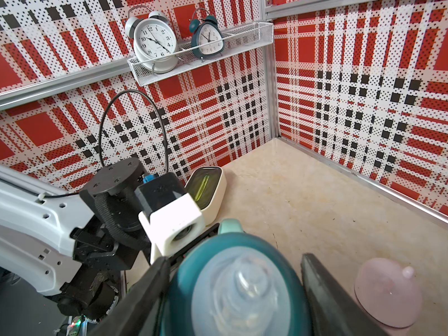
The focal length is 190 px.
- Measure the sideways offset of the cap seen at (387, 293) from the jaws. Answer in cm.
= 18.3 right
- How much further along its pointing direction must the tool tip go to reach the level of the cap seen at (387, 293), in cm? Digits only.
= 7.6
